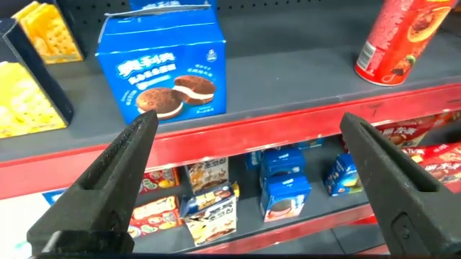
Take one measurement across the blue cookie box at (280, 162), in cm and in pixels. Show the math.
Real span: about 10.2 cm
Edge pixels: (261, 169), (302, 155)
Apparent span = sqrt((302 - 261)^2 + (169 - 155)^2) = 43 px
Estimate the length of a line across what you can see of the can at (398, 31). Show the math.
Real span: about 6.3 cm
Edge pixels: (377, 18), (424, 48)
Apparent span = sqrt((424 - 377)^2 + (48 - 18)^2) = 56 px
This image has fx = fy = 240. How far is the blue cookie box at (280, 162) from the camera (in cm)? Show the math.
Distance from the camera = focal length * real span / apparent span = 240 * 10.2 / 43 = 56.9 cm
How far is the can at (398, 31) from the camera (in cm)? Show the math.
Distance from the camera = focal length * real span / apparent span = 240 * 6.3 / 56 = 27.0 cm
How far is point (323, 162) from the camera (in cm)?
68.4
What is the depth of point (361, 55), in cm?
31.1
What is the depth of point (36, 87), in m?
0.21
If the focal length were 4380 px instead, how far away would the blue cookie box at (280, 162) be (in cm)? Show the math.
Distance from the camera = focal length * real span / apparent span = 4380 * 10.2 / 43 = 1039.0 cm
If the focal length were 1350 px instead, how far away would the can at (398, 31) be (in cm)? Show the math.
Distance from the camera = focal length * real span / apparent span = 1350 * 6.3 / 56 = 151.9 cm
